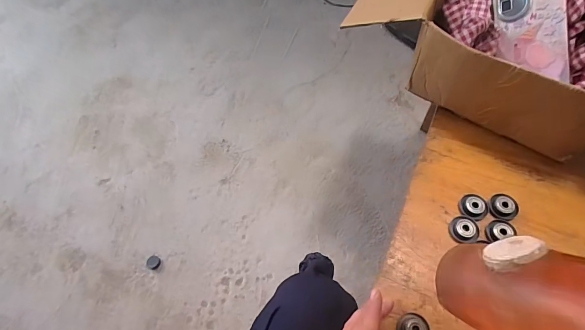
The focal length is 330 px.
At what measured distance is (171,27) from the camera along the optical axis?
51.95 inches

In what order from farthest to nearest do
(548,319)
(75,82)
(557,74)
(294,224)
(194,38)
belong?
(194,38) → (75,82) → (294,224) → (557,74) → (548,319)

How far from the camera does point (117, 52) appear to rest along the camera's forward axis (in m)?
1.263

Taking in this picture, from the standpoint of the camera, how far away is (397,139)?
1058 millimetres

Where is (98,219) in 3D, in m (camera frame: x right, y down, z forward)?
(-0.554, 0.155, 0.953)

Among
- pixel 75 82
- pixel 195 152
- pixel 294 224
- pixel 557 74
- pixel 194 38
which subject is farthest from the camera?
pixel 194 38

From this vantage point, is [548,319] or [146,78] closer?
[548,319]

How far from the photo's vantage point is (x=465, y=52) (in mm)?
391

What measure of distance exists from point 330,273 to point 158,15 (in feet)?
4.166

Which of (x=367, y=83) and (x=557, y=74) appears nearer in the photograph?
(x=557, y=74)

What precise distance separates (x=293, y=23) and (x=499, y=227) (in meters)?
1.169

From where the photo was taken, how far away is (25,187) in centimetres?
100.6

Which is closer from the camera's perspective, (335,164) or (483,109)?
(483,109)

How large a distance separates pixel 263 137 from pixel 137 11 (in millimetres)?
821

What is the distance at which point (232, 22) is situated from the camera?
4.358 feet

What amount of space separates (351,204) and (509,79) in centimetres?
62.6

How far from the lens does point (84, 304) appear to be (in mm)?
862

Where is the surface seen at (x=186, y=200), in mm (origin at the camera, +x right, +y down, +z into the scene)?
(-310, 104, 982)

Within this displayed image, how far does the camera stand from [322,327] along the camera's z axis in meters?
0.394

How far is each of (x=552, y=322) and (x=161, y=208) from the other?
964mm

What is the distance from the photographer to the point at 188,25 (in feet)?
4.354

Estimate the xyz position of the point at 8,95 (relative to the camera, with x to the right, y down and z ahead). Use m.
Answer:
(-0.975, -0.237, 1.148)

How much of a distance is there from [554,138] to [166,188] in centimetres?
92.1
